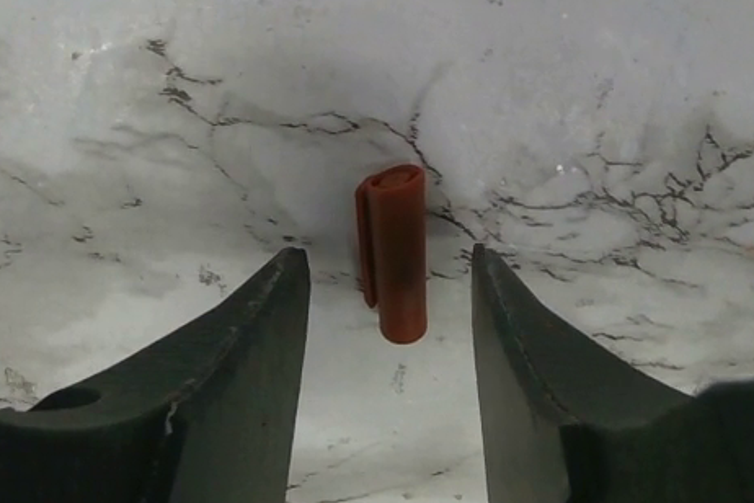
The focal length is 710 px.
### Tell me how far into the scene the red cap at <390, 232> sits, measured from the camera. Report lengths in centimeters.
Around 14.8 cm.

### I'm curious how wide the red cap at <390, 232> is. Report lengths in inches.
Around 0.6 in.

